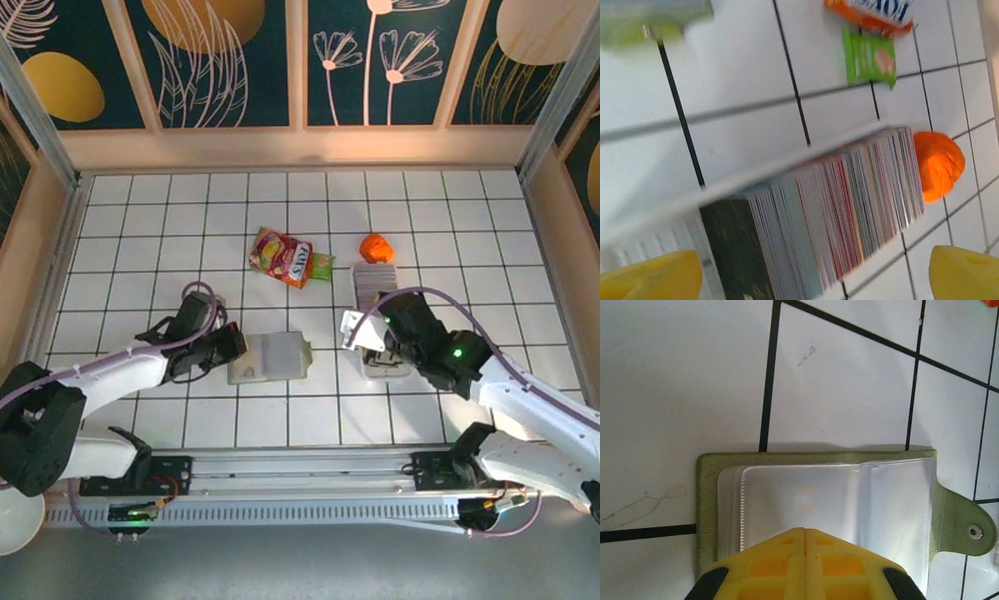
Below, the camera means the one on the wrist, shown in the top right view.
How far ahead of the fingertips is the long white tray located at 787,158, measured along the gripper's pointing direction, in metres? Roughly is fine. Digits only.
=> 0.15
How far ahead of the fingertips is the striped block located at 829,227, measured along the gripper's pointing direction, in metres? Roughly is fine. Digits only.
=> 0.09
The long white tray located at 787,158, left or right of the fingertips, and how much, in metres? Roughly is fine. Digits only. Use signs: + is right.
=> -0.02
